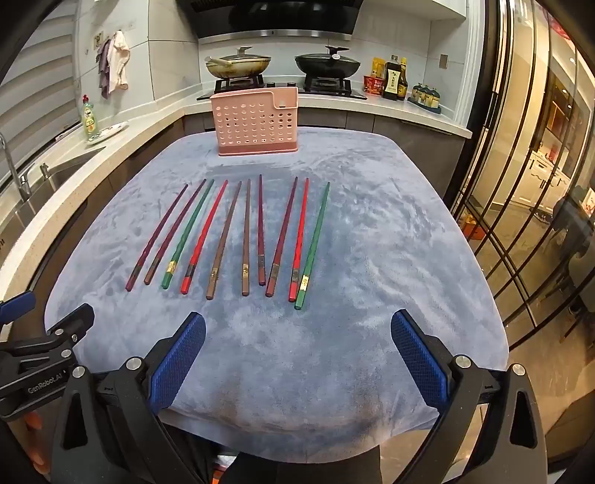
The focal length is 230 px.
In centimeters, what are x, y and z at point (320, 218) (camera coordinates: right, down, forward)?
(3.0, -4.5, 31.9)

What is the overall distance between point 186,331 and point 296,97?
0.51m

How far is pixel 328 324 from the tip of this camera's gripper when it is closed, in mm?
96

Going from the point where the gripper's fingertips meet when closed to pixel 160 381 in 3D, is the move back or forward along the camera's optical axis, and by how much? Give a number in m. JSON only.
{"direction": "back", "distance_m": 0.067}

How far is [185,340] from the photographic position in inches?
3.51

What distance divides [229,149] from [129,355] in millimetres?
453

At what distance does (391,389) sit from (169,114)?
958 millimetres

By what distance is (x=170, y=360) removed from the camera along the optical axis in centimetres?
7.3

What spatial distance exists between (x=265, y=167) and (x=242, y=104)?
0.490 feet

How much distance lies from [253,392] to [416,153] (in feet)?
3.63

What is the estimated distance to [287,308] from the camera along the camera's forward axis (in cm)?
22.7

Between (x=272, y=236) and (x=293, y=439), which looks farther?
(x=272, y=236)

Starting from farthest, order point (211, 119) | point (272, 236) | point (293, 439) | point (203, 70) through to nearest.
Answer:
point (203, 70)
point (211, 119)
point (272, 236)
point (293, 439)

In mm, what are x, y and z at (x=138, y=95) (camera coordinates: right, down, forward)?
(-698, -672, 642)

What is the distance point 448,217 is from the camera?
1.116 feet

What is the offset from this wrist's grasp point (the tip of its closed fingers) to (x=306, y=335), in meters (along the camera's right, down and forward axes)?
(0.006, 0.043, 0.077)

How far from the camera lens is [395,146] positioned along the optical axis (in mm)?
561

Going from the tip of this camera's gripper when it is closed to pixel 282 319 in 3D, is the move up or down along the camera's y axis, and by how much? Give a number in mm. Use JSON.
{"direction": "down", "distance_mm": 31}

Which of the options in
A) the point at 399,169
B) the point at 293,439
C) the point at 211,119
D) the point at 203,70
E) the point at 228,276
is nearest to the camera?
the point at 293,439

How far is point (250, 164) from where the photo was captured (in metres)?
0.44

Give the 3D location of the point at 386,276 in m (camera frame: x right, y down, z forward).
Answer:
(0.101, 0.030, 0.252)

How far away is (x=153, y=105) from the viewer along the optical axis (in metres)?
0.69

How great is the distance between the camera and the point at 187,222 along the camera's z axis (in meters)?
0.32

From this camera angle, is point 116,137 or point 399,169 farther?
point 116,137

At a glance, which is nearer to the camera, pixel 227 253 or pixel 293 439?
pixel 293 439

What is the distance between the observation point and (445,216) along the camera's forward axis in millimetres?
343

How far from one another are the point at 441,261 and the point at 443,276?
0.03 metres
